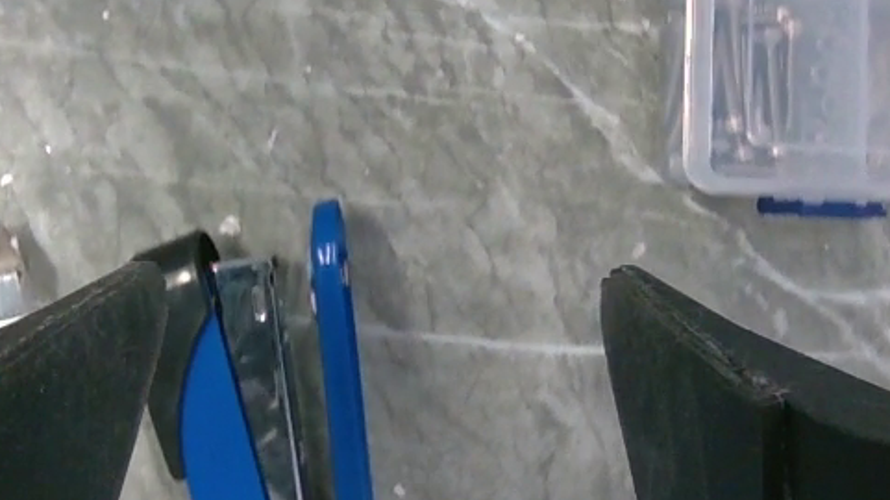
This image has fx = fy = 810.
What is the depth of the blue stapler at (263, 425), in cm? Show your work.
Real size ≈ 5.7 cm
Endpoints: (158, 436), (363, 415)
Apparent size = sqrt((363 - 158)^2 + (436 - 415)^2) = 206 px
Depth = focal length * real size / apparent size = 810 * 5.7 / 206 = 22.4 cm
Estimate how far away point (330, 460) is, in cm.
23.5
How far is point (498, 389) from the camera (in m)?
0.26
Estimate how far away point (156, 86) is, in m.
0.25
